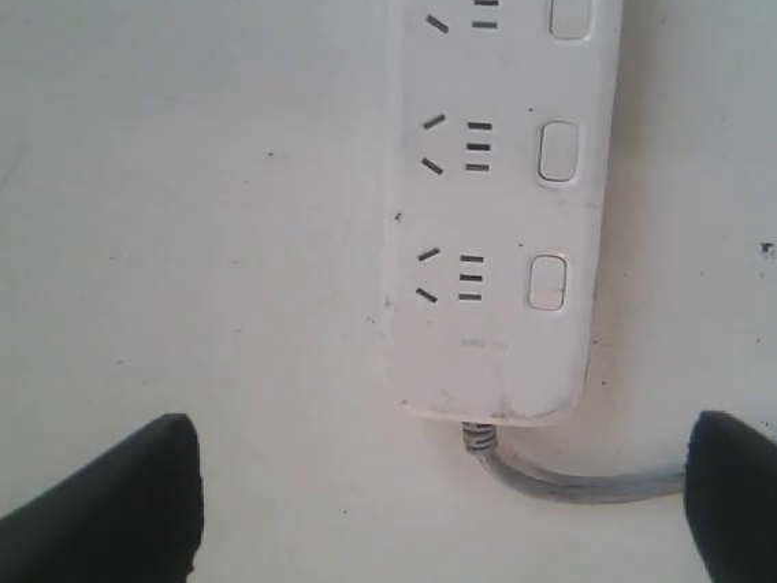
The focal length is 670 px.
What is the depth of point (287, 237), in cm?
24.8
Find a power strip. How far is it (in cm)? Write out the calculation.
Pixel: (506, 75)
Endpoints: (390, 195), (602, 206)
Apparent span = √((602 - 390)² + (206 - 195)²) = 212 px
Physical span ≈ 6.7 cm
Distance from the camera = focal length · physical span / apparent span = 670 · 6.7 / 212 = 21.2 cm
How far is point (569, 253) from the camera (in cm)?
21.5
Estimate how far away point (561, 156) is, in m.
0.209
